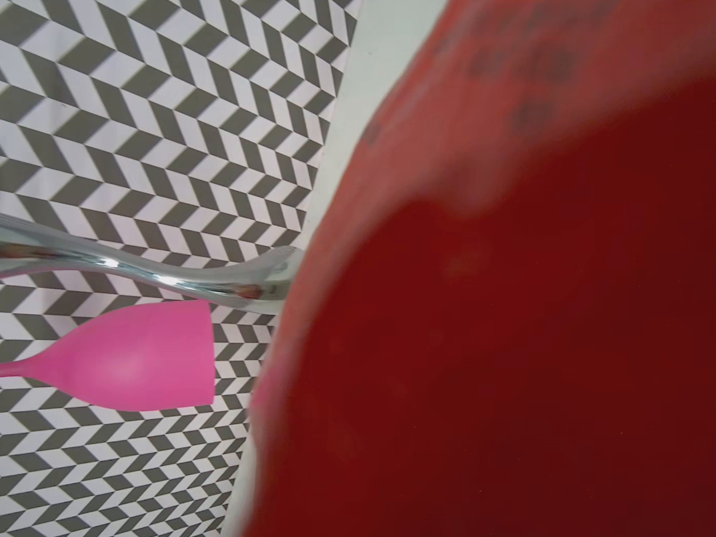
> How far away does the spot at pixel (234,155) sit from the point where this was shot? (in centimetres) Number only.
36.3
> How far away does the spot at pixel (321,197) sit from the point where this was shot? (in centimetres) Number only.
39.9
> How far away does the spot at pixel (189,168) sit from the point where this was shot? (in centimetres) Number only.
34.4
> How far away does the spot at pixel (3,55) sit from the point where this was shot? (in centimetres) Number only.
26.0
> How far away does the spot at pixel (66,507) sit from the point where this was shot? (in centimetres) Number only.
38.9
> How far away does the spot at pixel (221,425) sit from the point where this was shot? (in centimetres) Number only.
46.1
